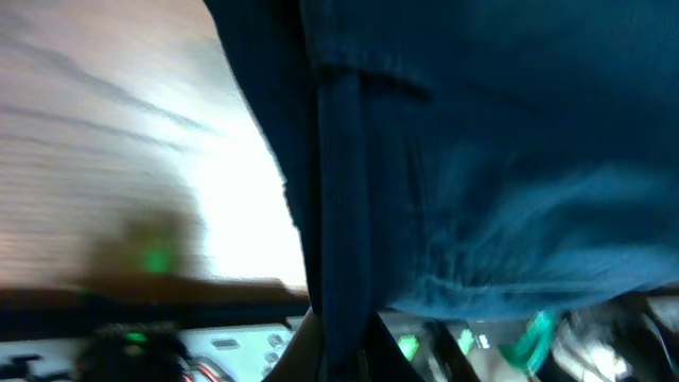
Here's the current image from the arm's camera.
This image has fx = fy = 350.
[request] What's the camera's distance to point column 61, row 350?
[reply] 20.5 cm.
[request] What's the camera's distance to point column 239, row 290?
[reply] 25.6 cm.
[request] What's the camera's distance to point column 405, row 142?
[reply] 19.3 cm.
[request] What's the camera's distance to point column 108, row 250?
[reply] 21.1 cm.
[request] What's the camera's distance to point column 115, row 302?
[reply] 23.2 cm.
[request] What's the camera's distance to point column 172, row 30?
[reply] 16.4 cm.
